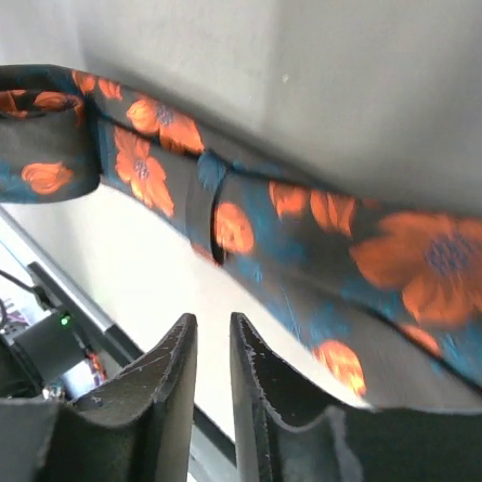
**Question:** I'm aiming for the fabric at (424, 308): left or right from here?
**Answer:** My answer: right.

